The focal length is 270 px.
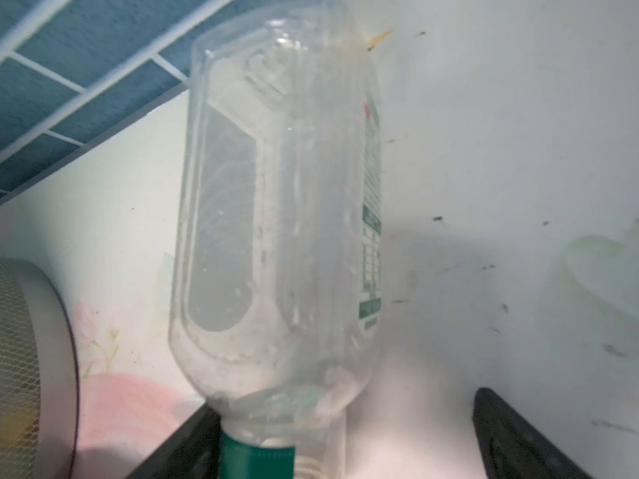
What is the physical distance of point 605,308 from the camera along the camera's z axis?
0.079 m

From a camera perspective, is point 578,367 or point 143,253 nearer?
point 578,367

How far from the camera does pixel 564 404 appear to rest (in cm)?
8.0

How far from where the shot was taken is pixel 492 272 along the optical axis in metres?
0.095

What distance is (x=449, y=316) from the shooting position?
0.100m

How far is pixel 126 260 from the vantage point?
0.187 metres

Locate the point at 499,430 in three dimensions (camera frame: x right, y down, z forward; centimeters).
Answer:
(5.1, 5.1, 6.9)

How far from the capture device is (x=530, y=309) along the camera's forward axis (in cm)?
8.8

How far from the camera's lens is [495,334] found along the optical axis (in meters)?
0.092

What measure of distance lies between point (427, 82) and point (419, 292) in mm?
87

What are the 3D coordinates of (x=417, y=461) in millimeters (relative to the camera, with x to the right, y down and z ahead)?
(38, 80, 97)

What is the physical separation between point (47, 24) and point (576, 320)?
293 millimetres

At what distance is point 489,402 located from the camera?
0.077 meters

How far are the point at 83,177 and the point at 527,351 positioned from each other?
0.292 m

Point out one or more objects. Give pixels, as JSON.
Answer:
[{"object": "clear bottle", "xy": [278, 208]}]

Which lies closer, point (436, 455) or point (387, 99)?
point (436, 455)

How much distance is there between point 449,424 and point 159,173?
0.203 meters

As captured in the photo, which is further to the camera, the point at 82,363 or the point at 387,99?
the point at 82,363
